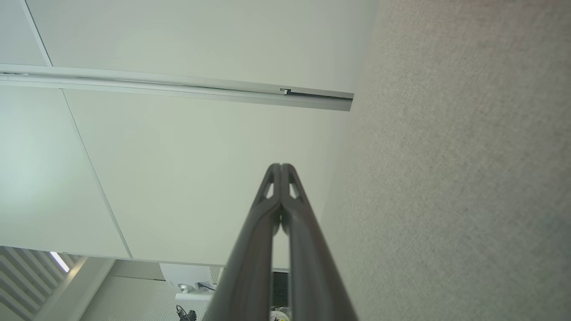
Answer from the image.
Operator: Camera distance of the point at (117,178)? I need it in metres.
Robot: In camera coordinates, the point at (117,178) has a depth of 0.920 metres.
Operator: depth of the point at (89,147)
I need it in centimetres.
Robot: Relative to the camera, the point at (89,147) sits at a depth of 84.0 centimetres.
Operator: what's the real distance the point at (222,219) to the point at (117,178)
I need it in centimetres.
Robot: The point at (117,178) lies at a distance from the point at (222,219) of about 48.4 centimetres.
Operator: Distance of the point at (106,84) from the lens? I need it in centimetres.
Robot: The point at (106,84) sits 70.6 centimetres from the camera.
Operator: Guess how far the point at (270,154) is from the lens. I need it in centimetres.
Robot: The point at (270,154) has a depth from the camera of 84.7 centimetres.
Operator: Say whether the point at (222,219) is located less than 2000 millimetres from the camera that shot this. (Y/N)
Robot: Y
